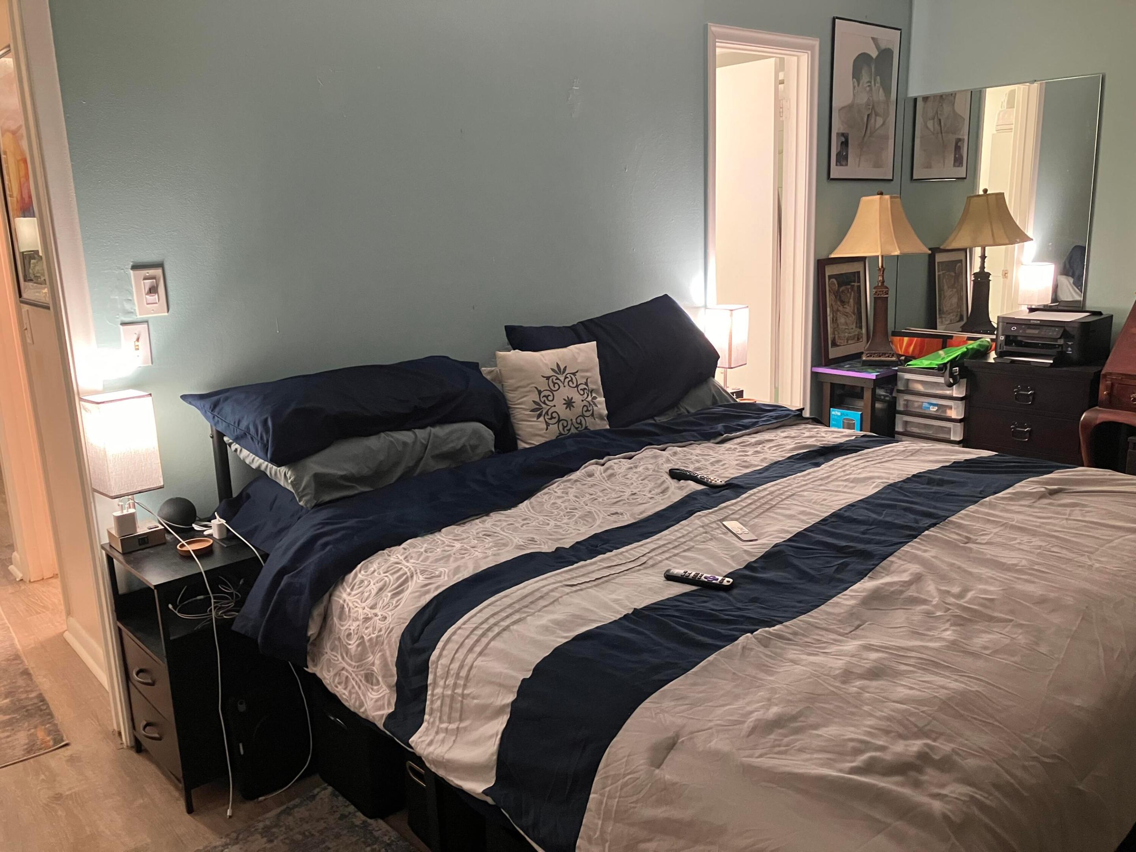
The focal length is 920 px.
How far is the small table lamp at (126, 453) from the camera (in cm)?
236.4
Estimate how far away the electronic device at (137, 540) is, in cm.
240.3
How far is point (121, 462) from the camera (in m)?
2.300
